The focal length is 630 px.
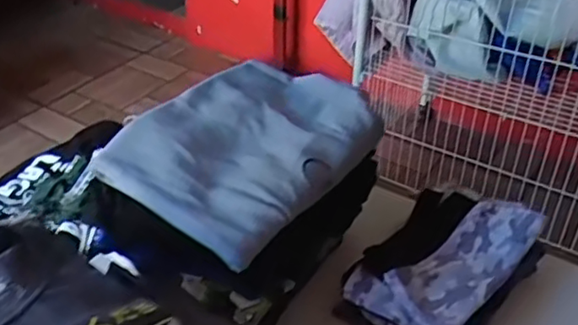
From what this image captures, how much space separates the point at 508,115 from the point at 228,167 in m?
1.248

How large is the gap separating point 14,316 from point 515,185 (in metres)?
1.547

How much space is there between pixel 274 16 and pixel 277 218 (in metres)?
1.914

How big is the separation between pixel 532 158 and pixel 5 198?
1.290m

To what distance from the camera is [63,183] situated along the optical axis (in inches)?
46.07

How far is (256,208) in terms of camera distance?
61.9 centimetres

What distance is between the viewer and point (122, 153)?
675mm

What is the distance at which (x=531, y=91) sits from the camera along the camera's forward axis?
168.1cm

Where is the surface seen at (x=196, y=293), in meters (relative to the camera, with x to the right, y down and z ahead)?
(-0.102, 0.144, 0.685)

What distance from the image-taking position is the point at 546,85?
1.644m

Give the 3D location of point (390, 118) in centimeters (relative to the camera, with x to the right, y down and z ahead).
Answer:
(36.0, -15.7, 227.5)

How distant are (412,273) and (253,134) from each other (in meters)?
0.239

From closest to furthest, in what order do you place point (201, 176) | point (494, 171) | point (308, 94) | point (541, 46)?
point (201, 176), point (308, 94), point (541, 46), point (494, 171)

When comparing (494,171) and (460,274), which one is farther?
(494,171)

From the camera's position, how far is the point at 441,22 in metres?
1.589

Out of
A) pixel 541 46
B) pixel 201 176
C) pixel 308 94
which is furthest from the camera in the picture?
pixel 541 46

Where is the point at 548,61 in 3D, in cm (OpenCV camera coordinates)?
(61.8, -24.2, 154.5)

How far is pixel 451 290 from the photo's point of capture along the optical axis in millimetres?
711

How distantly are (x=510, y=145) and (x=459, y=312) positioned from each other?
1.104m

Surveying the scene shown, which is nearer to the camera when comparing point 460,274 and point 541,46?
point 460,274

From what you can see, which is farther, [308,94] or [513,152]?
[513,152]

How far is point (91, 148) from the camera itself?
1184 mm

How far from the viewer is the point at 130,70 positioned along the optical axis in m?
2.802
